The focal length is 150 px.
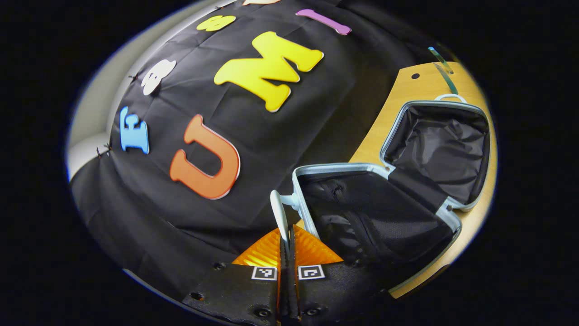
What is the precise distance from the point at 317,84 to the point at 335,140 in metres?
0.223

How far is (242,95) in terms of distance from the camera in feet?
1.291

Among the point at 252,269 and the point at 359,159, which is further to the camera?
the point at 359,159

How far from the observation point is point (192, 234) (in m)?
0.438

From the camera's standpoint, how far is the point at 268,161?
1.494 ft

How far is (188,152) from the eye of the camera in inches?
16.99

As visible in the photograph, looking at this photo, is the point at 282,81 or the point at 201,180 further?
the point at 201,180

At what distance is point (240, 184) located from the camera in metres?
0.469

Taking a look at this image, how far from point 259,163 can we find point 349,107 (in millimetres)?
373

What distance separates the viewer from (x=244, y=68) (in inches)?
14.26

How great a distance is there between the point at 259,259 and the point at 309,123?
0.427 metres

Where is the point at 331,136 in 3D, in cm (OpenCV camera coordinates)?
(14.1, -10.3, 44.7)

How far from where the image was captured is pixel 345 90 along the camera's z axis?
404 mm

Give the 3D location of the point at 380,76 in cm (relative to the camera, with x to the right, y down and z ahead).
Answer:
(38.2, -41.6, 39.3)

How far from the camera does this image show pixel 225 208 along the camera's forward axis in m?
0.482

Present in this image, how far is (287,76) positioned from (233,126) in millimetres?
256
